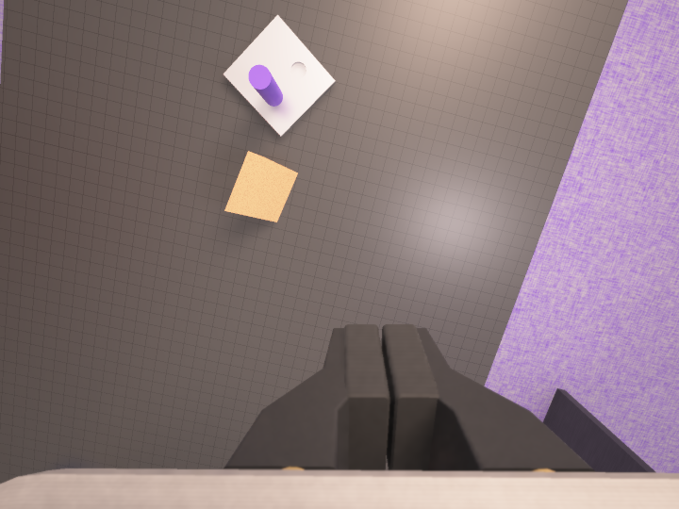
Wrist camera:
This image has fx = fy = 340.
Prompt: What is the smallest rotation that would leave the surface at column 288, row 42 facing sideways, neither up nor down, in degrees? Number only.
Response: 90

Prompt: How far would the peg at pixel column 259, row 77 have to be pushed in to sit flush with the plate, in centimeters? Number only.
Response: 6.0

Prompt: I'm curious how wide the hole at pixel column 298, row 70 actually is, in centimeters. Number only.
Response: 1.5

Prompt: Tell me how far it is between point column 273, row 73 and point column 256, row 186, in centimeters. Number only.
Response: 11.1

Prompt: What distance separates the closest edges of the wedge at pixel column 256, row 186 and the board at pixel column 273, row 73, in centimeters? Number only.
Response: 2.5

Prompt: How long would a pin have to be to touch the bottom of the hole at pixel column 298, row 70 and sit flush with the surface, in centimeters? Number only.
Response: 0.4

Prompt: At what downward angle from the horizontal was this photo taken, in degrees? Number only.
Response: 78

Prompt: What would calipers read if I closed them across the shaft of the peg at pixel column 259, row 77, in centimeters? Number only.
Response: 1.8

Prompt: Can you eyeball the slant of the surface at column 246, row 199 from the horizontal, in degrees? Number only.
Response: 56

